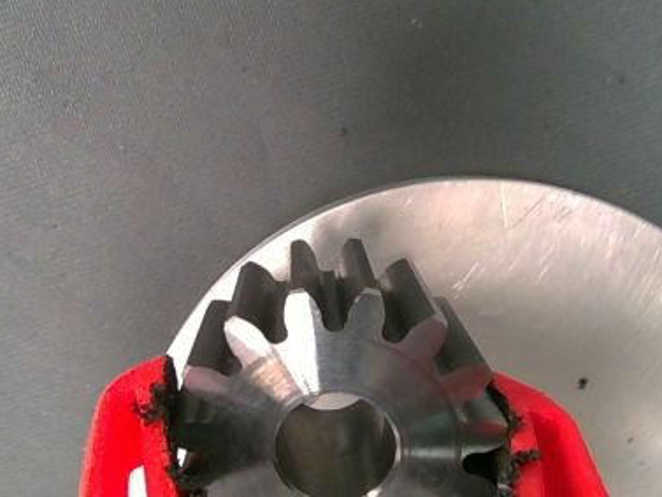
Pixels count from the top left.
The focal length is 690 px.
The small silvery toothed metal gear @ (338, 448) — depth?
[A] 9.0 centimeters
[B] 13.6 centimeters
[A] 9.0 centimeters
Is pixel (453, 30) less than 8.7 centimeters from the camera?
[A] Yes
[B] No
[B] No
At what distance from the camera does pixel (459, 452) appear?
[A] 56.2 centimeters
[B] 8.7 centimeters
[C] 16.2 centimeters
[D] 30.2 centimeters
[B] 8.7 centimeters
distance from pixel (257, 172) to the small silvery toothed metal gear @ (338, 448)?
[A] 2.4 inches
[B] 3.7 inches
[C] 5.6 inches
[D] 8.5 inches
[A] 2.4 inches
